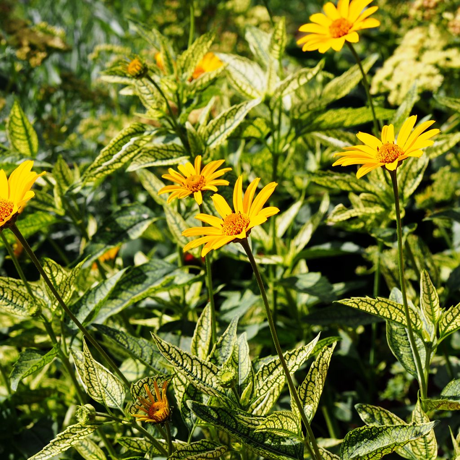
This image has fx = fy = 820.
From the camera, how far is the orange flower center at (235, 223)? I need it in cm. Maybe 45.8 cm.
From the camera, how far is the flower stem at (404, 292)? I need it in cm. Maybe 47.2 cm.
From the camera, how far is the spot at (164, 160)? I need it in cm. Maybe 63.9 cm.
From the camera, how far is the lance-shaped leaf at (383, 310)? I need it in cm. Maybe 51.5 cm.
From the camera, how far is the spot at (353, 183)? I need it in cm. Maybe 65.1 cm.
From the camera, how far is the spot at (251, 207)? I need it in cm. Maybe 46.7 cm.
